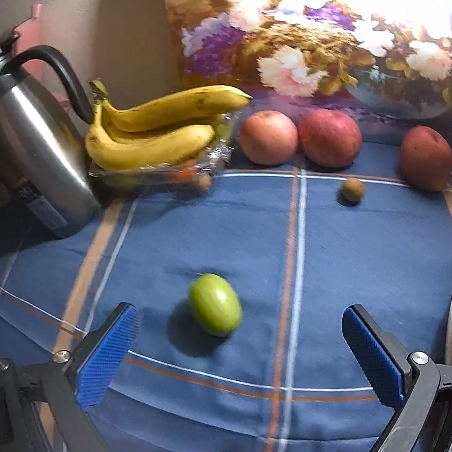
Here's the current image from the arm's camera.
Q1. Is it untrue that the green fruit seen at x=215, y=303 is not right of the flower painting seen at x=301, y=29?
A1. no

Q2. Is the flower painting closer to the right or left edge of the photo?
A2. right

Q3. Suppose a toss meant for the metal kettle hit the green fruit seen at x=215, y=303 instead. Did it go wide to the right or left of the target, as seen by the camera?
A3. right

Q4. Would someone who claims the metal kettle lies right of the image centre be mistaken?
A4. yes

